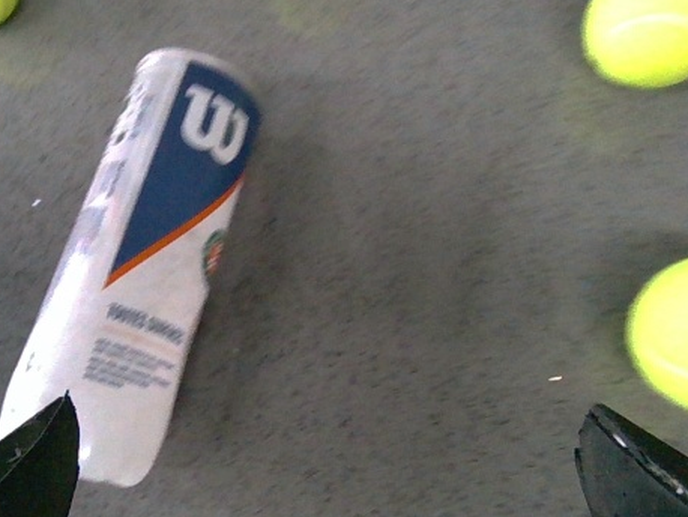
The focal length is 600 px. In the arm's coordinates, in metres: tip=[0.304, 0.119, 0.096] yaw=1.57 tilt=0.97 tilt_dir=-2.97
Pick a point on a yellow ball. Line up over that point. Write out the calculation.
Yellow ball: at (664, 14)
Spot straight below the gripper: (385, 503)
Gap right in the picture ≈ 0.147 m
Gap up in the picture ≈ 0.214 m
Picture right, in the arm's axes = (cos(yaw), sin(yaw)) = (cos(1.57), sin(1.57)) = (0.001, 1.000)
Picture up, in the arm's axes = (-sin(yaw), cos(yaw)) = (-1.000, 0.001)
Move = gap right × picture right + gap up × picture up = 0.147 × (0.001, 1.000) + 0.214 × (-1.000, 0.001) = (-0.214, 0.147) m
Goal = tip + move = (0.304, 0.119) + (-0.214, 0.147) = (0.090, 0.266) m
Distance to move = √((-0.214)² + 0.147²) = 0.260 m
Already lined up (within 0.02 m)? 0.260 ≥ 0.02, so no
